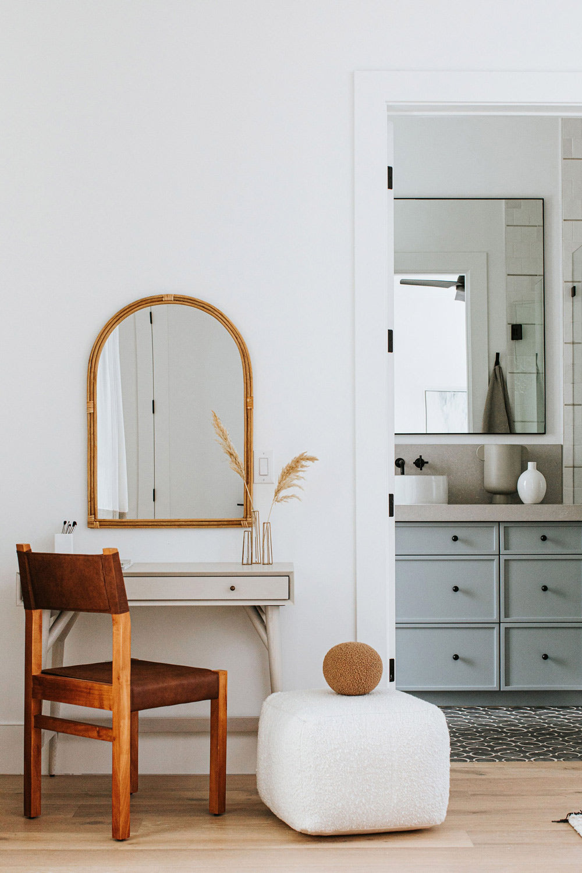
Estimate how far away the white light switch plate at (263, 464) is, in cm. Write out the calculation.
Opposite edges: (263, 450), (263, 483)
True size ≈ 11.9 cm
Size in pixels = 483 - 450 = 33 px
Focal length ≈ 750 px
Depth = focal length * true size / size in pixels = 750 * 11.9 / 33 = 270.5 cm
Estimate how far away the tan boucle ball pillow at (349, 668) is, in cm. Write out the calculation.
Opposite edges: (322, 667), (383, 667)
True size ≈ 17.5 cm
Size in pixels = 383 - 322 = 61 px
Depth = focal length * true size / size in pixels = 750 * 17.5 / 61 = 215.2 cm
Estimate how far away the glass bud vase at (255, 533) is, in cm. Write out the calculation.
Opposite edges: (255, 510), (256, 563)
True size ≈ 18.7 cm
Size in pixels = sqrt((256 - 255)^2 + (563 - 510)^2) = 53 px
Depth = focal length * true size / size in pixels = 750 * 18.7 / 53 = 264.6 cm
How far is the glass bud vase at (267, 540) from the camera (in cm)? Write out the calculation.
Opposite edges: (267, 521), (267, 564)
True size ≈ 14.9 cm
Size in pixels = 564 - 521 = 43 px
Depth = focal length * true size / size in pixels = 750 * 14.9 / 43 = 259.9 cm
